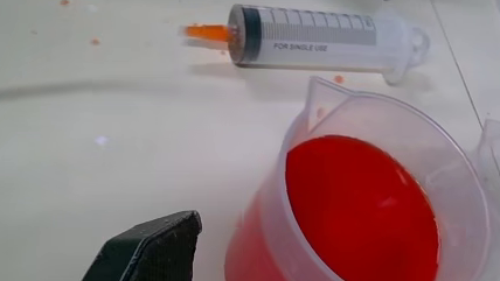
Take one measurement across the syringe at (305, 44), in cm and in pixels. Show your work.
Physical size ≈ 3.7 cm
Opposite edges: (303, 68), (310, 10)
Size in pixels = √((310 - 303)² + (68 - 10)²) = 58 px
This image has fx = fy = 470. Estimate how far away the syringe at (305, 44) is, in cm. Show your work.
Distance from the camera = focal length · physical size / size in pixels = 470 · 3.7 / 58 = 30.0 cm
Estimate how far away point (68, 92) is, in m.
0.257
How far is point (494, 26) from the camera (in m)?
0.454
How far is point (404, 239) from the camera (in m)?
0.205
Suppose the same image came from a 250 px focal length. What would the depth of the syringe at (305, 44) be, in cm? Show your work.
Distance from the camera = focal length · physical size / size in pixels = 250 · 3.7 / 58 = 15.9 cm
